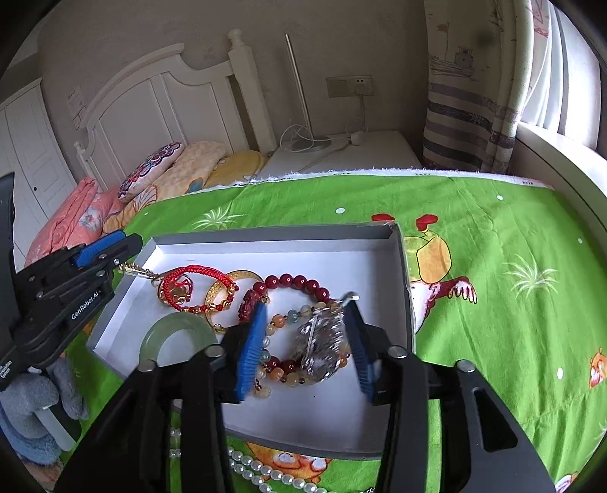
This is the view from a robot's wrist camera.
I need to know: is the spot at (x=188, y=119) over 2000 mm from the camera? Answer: Nope.
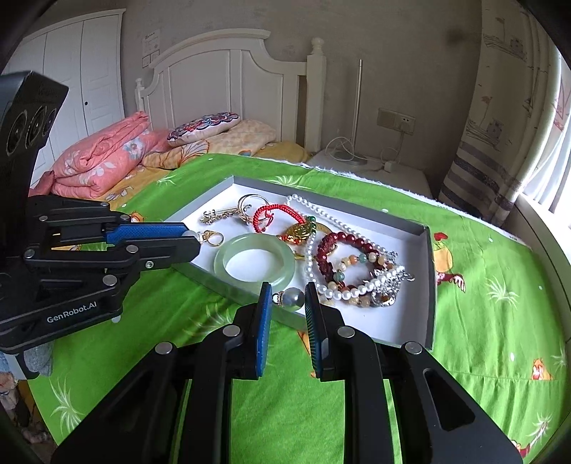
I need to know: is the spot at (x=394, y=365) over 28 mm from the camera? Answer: Yep.
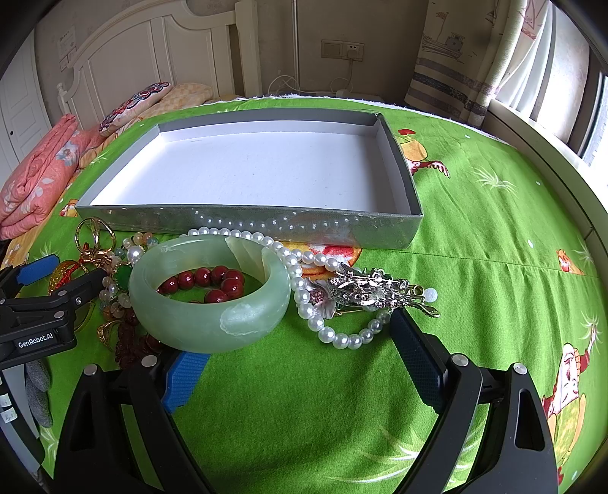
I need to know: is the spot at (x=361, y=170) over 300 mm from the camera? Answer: Nope.
